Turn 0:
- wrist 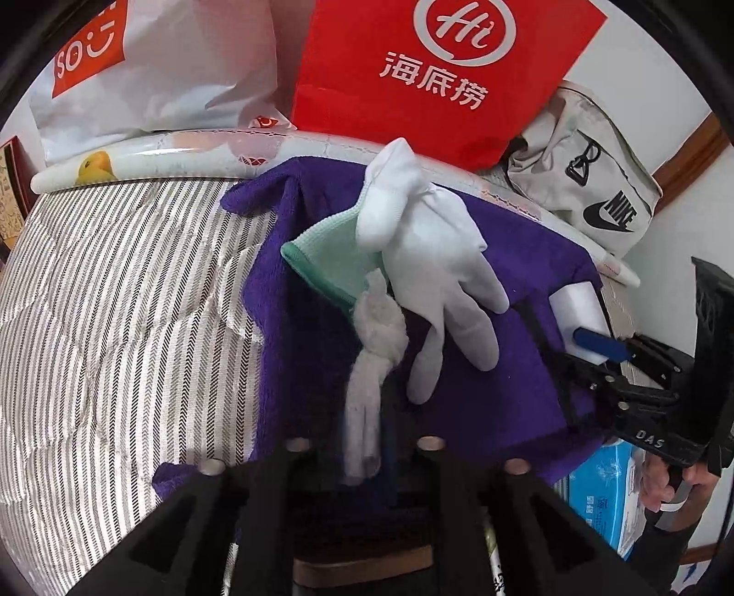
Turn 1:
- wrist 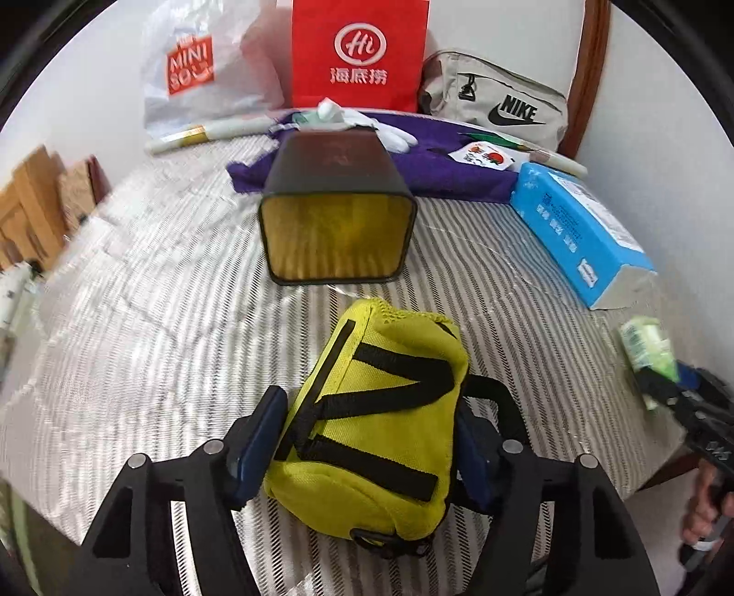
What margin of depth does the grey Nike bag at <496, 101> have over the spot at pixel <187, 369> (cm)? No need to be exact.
The range offset of the grey Nike bag at <496, 101> beyond the spot at pixel <187, 369> is 24 cm.

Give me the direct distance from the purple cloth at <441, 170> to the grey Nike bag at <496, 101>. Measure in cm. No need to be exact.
The distance of the purple cloth at <441, 170> from the grey Nike bag at <496, 101> is about 35 cm.

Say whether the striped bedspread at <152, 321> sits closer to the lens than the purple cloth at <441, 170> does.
yes

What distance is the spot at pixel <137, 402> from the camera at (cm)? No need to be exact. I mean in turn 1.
Looking through the camera, the spot at pixel <137, 402> is about 11 cm away.

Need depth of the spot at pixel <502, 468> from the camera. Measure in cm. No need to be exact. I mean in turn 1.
Seen from the camera, the spot at pixel <502, 468> lies at a depth of 7 cm.

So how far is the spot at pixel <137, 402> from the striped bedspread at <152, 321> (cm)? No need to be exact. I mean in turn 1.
The vector from the spot at pixel <137, 402> to the striped bedspread at <152, 321> has a length of 5 cm.

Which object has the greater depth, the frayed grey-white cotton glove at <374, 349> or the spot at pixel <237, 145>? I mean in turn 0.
Between the frayed grey-white cotton glove at <374, 349> and the spot at pixel <237, 145>, the greater distance from the camera belongs to the spot at pixel <237, 145>.

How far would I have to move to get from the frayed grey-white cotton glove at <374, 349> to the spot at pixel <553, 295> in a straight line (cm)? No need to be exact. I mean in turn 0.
The direct distance between the frayed grey-white cotton glove at <374, 349> and the spot at pixel <553, 295> works out to 21 cm.

